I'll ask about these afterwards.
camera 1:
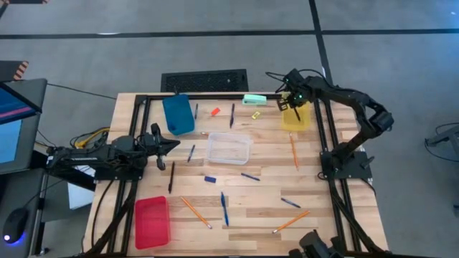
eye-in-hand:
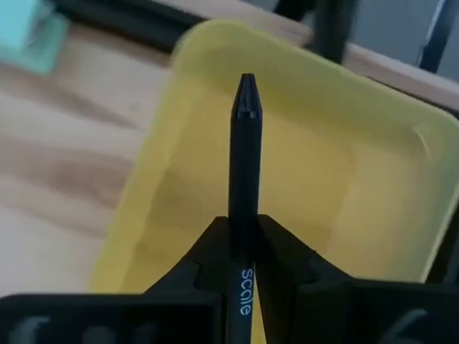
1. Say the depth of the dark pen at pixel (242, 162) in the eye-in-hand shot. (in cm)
Depth: 9.4 cm.
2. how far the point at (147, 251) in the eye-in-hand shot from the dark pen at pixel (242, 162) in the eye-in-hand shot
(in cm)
About 11.5 cm apart.
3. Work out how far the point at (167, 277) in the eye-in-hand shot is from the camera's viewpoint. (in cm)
That's 6.1 cm.
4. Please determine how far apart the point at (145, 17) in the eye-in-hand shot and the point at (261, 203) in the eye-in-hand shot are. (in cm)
roughly 12.4 cm
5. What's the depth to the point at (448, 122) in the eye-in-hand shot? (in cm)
The point at (448, 122) in the eye-in-hand shot sits about 15.2 cm away.
